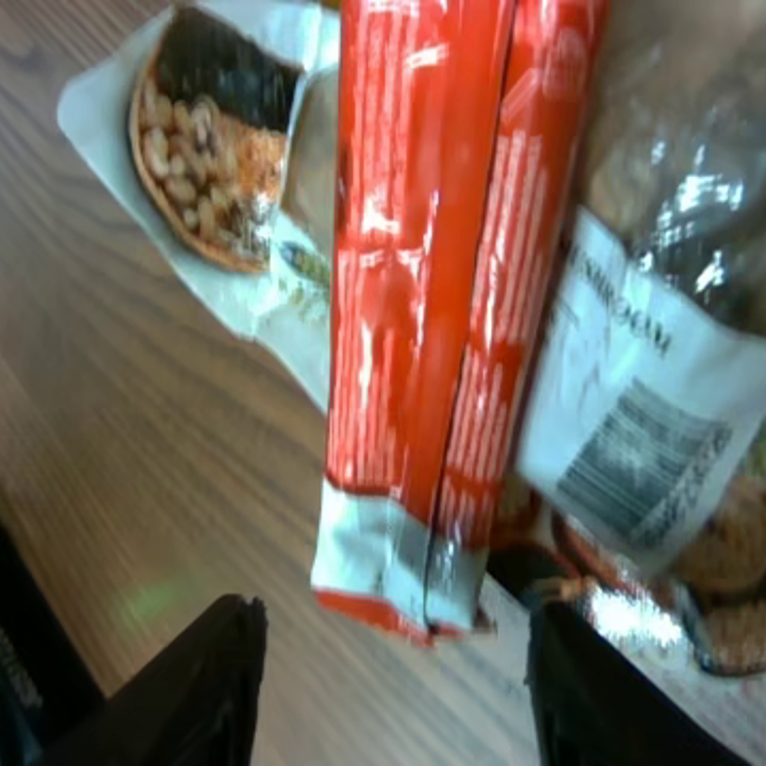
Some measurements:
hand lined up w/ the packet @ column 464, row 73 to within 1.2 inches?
No
